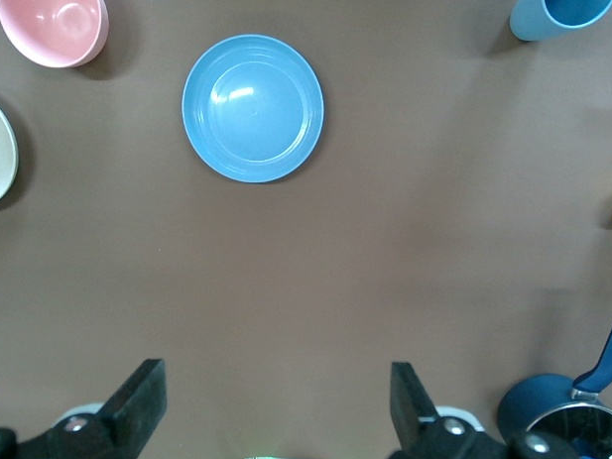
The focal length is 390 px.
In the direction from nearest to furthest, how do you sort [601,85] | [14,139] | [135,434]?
[135,434] < [601,85] < [14,139]

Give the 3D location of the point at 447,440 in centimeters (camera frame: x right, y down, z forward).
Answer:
(3.6, 5.4, 9.7)

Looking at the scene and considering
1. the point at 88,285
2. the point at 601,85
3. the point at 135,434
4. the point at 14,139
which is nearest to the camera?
the point at 135,434

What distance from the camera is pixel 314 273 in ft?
1.98

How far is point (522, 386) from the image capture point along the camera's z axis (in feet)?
2.02

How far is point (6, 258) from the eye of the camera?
2.059 ft

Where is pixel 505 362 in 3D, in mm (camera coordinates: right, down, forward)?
(326, 217, 620)

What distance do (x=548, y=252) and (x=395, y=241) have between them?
23.2 centimetres

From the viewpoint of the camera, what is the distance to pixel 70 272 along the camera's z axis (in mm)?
627

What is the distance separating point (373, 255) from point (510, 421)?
1.117ft

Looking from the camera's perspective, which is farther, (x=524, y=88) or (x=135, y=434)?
(x=524, y=88)

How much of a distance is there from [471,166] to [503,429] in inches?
16.90

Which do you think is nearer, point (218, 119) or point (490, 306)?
point (218, 119)

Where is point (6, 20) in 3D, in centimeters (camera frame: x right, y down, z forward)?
(-39.0, -27.3, 50.0)

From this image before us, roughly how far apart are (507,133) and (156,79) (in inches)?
20.14

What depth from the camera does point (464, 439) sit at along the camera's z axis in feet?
0.32

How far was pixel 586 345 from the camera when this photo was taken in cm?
60.7

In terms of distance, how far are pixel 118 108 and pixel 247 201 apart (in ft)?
0.77

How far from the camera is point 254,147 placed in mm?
562

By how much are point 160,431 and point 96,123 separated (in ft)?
1.77

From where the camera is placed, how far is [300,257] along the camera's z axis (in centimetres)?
60.0

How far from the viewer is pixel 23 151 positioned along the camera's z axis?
58.8 centimetres
